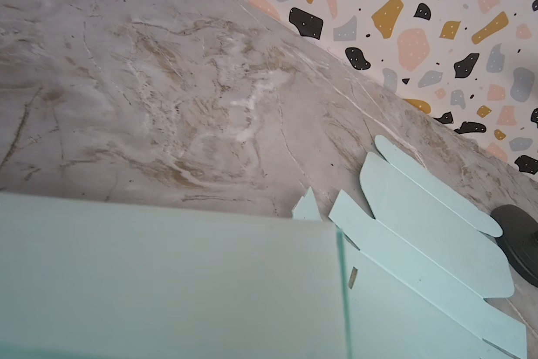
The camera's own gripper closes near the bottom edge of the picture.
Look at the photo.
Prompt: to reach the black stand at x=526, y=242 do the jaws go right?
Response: Yes

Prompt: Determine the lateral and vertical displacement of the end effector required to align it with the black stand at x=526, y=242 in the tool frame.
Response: Right: 11.2 inches / down: 5.7 inches

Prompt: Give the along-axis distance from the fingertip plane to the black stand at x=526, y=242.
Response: 9.9 inches

